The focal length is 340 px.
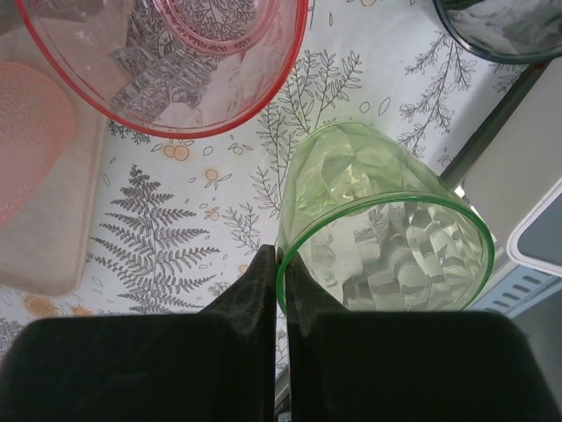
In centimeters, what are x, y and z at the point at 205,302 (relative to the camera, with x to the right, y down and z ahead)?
(-6.4, 8.2, 30.9)

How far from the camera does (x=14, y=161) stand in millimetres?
228

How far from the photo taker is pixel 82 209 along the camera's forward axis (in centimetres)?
25.1

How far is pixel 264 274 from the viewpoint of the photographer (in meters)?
0.11

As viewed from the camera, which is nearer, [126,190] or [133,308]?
[126,190]

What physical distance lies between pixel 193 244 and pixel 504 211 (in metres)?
0.21

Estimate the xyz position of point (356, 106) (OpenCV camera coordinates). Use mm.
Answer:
(47, -61, 201)

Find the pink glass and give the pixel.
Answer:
[167,61]

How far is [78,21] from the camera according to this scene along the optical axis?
11.8 cm

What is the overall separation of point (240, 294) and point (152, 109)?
0.252 feet

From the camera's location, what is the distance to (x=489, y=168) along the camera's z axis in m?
0.20

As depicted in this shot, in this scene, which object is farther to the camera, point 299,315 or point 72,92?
point 72,92

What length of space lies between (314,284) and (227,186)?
14.9 cm

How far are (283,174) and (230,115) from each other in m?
0.12

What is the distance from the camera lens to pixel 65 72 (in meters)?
0.11

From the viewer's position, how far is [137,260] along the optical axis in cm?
28.2

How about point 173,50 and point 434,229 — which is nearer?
point 434,229

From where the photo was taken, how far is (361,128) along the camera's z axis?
0.663 feet
